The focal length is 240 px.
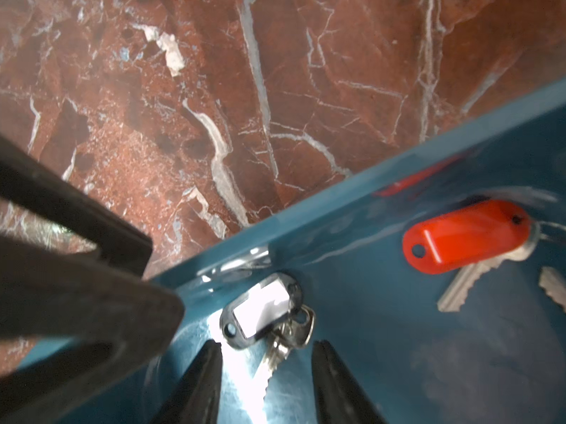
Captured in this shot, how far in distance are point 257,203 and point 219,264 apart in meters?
0.071

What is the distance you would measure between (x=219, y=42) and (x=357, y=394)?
178 mm

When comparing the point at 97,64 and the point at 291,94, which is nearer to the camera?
the point at 291,94

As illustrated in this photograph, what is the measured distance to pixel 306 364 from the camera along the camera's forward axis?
0.115m

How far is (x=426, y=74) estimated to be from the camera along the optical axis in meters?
0.128

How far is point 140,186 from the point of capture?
143 mm

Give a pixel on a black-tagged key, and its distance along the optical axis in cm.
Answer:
(261, 312), 11.7 cm

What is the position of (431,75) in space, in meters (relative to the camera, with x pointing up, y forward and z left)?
(0.065, 0.128, -0.075)

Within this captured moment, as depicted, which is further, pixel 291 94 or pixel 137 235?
pixel 291 94

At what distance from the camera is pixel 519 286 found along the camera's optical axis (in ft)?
0.354

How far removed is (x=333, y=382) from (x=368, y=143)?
10.3cm

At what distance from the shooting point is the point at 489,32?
0.415 ft

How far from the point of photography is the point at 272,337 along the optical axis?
0.386ft

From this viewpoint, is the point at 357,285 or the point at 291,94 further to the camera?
the point at 291,94

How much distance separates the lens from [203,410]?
6.8 centimetres

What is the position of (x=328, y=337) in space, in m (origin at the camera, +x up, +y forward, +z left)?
(-0.056, 0.115, -0.021)

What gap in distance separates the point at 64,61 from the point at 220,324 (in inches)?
8.24

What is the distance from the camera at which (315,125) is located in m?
0.133
